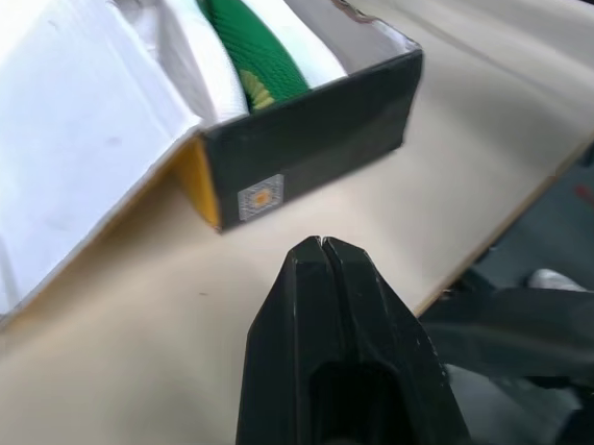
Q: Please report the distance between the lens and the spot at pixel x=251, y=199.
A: 213 millimetres.
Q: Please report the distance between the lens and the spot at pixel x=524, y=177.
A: 254 millimetres.
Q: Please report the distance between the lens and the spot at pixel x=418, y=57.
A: 216 millimetres.
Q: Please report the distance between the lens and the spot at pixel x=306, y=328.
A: 64 millimetres.
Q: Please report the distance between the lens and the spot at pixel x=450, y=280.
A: 212 millimetres.
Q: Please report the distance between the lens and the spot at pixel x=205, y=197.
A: 204 millimetres.
